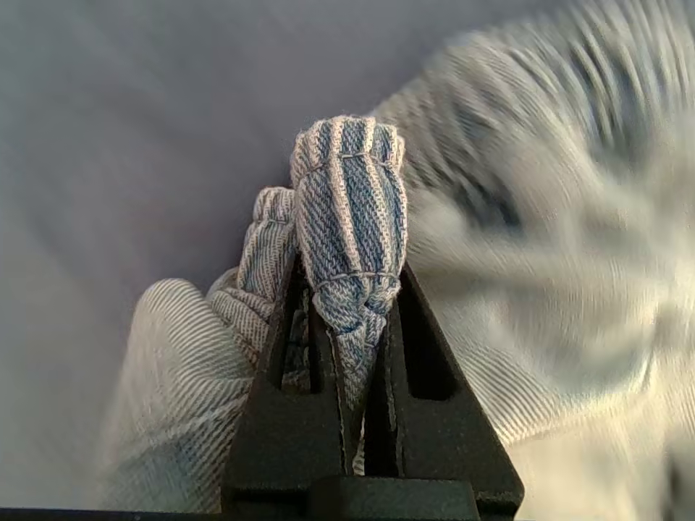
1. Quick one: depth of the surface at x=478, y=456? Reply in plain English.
Looks like 2.9 in.
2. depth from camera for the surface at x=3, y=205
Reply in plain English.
The camera is 5.6 in from the surface at x=3, y=205.
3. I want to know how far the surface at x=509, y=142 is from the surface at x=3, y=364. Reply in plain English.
About 7.2 in apart.
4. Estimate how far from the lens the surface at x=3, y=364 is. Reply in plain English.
Looks like 5.7 in.
